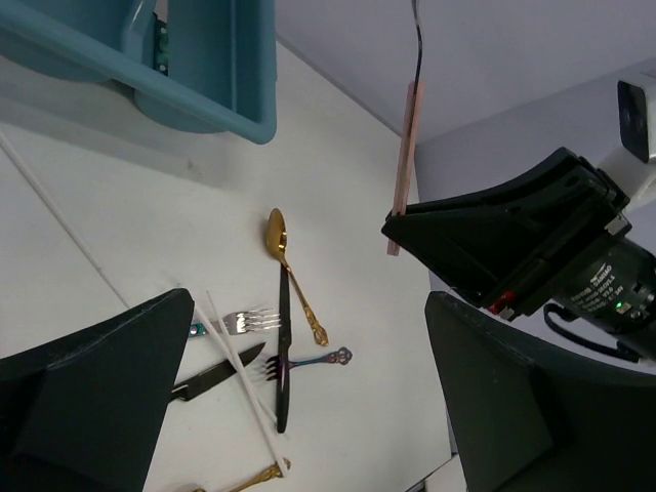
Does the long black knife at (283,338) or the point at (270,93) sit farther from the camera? long black knife at (283,338)
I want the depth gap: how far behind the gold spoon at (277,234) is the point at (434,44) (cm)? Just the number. 18.4
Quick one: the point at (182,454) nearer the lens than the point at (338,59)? Yep.
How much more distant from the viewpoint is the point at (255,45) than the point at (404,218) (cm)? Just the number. 16.5
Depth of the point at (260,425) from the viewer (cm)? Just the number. 43.9
